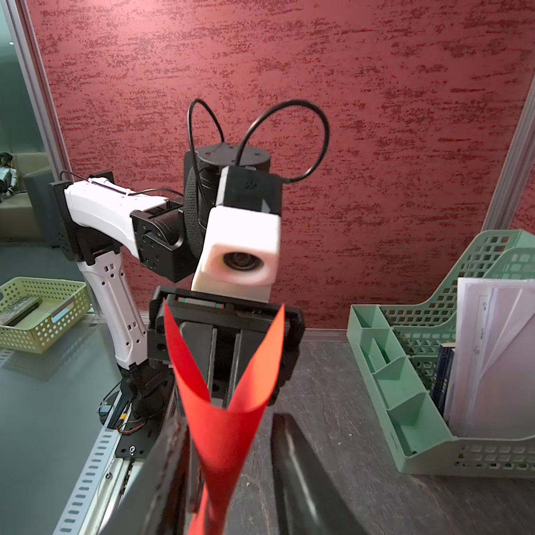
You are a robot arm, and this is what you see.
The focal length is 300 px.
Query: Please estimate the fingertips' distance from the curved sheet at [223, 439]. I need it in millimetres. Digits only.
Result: 24
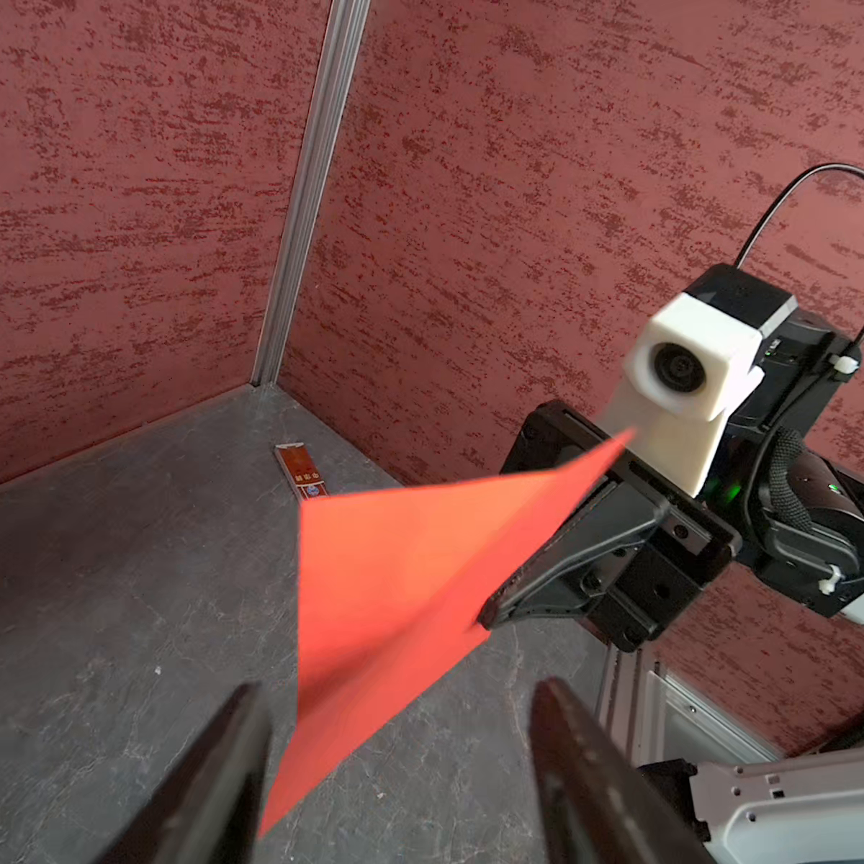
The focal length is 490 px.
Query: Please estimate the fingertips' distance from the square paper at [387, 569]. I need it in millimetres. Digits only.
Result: 24
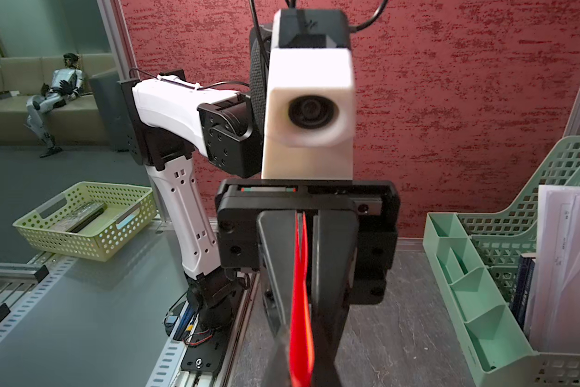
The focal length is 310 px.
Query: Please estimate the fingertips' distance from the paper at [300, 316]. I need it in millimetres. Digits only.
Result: 12
